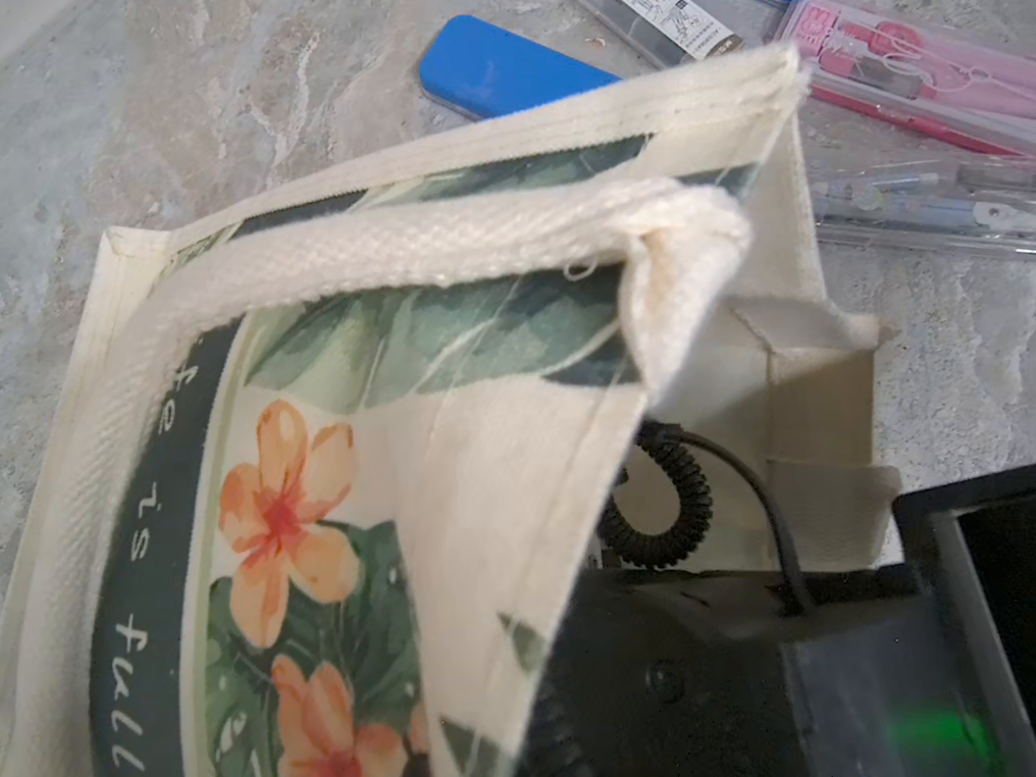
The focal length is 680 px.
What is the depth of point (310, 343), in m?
0.128
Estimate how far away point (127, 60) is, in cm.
46.1
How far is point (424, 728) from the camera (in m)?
0.085
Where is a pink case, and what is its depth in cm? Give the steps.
Position in the image: (962, 91)
Endpoints: (924, 133), (957, 32)
Apparent size = √((957 − 924)² + (133 − 32)²) = 106 px
Physical size ≈ 5.6 cm
Distance from the camera = focal length × physical size / apparent size = 680 × 5.6 / 106 = 35.9 cm
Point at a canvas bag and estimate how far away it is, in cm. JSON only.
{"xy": [370, 371], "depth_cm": 11.4}
